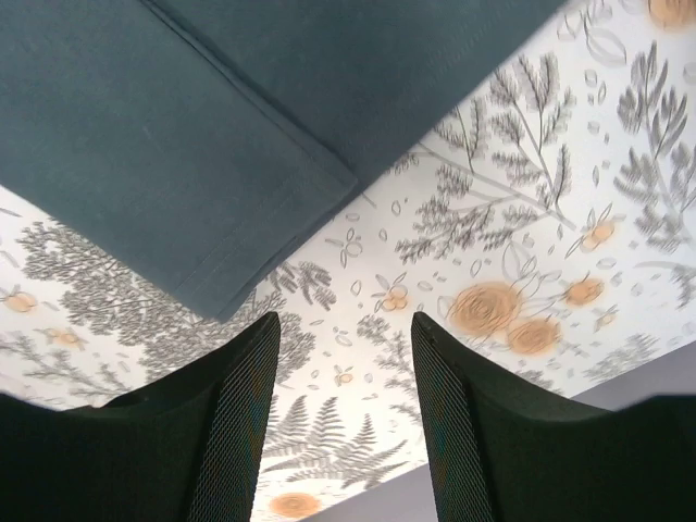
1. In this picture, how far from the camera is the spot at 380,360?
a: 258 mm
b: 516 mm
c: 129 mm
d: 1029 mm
a
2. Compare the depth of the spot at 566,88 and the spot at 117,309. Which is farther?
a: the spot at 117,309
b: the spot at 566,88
a
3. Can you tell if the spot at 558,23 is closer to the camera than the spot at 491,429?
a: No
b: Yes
a
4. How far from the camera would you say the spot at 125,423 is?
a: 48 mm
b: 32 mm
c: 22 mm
a
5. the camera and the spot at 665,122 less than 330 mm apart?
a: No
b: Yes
b
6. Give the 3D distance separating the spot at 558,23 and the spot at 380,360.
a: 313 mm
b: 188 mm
b
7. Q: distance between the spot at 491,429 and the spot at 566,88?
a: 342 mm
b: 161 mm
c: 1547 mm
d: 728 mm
b
